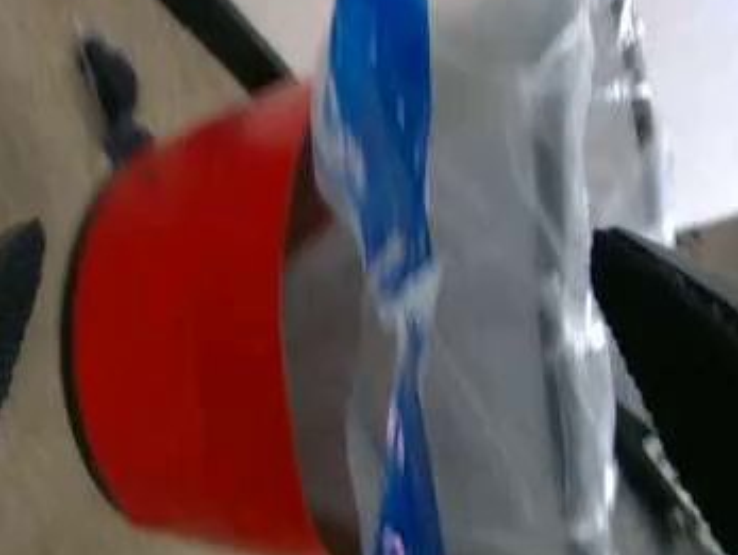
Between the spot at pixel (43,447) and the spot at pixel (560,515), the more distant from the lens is the spot at pixel (43,447).
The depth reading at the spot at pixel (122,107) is 52.9 centimeters.
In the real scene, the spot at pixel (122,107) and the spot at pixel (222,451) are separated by 31.1 centimeters, point to point.
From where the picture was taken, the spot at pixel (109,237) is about 33.8 centimeters away.
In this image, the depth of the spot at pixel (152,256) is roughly 31.3 centimeters.
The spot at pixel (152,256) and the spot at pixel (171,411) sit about 5.5 centimeters from each other.
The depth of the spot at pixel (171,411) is 30.9 centimeters.
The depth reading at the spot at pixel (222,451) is 29.8 centimeters.
